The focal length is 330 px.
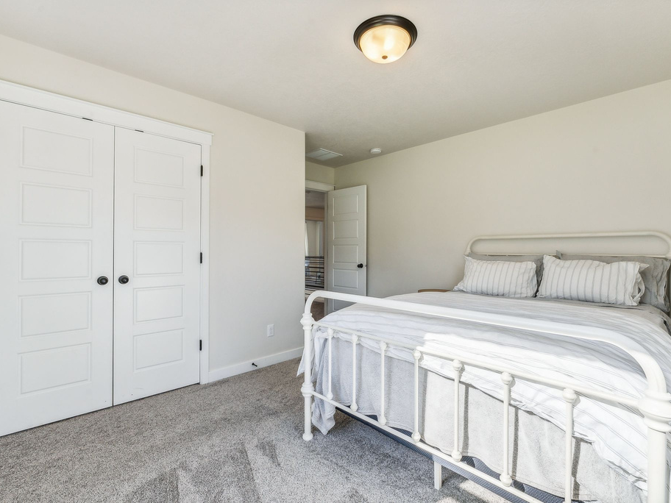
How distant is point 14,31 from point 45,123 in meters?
0.50

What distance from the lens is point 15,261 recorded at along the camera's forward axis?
2.06m

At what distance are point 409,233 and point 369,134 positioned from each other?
1.26 meters

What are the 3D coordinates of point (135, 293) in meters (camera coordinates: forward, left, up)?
(2.50, 1.50, -0.31)

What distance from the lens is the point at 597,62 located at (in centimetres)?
211

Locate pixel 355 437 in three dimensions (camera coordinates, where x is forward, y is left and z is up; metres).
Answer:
(1.93, -0.12, -1.11)

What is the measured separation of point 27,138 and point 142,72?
85 centimetres

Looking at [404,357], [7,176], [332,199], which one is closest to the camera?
[404,357]

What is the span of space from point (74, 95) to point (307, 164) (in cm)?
272

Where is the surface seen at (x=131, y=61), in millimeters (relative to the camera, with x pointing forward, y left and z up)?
(2266, 1387, 1295)

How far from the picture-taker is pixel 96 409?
2.33 m

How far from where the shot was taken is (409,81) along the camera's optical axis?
240cm

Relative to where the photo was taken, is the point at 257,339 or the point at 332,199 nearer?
the point at 257,339

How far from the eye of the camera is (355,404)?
171 centimetres

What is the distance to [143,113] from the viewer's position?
2.53 metres

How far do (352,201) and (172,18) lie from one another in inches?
117

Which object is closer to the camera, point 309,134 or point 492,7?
point 492,7

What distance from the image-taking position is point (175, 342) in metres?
2.69

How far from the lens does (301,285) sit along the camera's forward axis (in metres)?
3.54

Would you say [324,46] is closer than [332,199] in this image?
Yes

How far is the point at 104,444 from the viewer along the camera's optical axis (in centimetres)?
192

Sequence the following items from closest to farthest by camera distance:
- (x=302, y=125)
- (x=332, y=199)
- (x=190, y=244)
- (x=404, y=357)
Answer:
(x=404, y=357) → (x=190, y=244) → (x=302, y=125) → (x=332, y=199)

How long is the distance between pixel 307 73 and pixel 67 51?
5.09 feet
